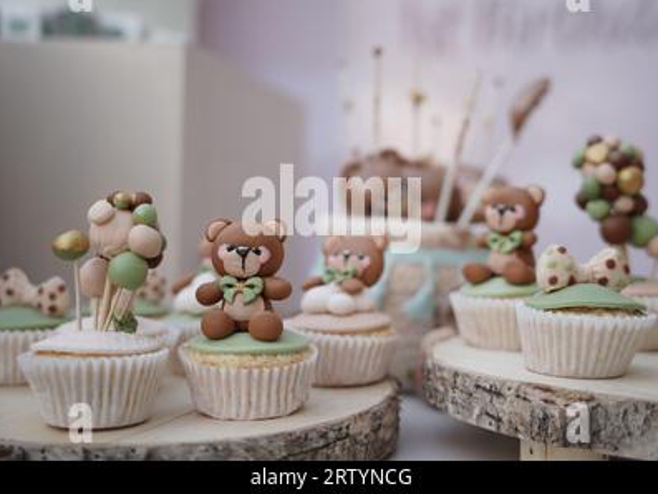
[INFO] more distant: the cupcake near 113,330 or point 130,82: Point 130,82.
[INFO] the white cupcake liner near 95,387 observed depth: 582 millimeters.
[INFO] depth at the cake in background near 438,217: 819 millimeters.
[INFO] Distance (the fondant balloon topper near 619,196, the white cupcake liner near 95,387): 340 millimeters.
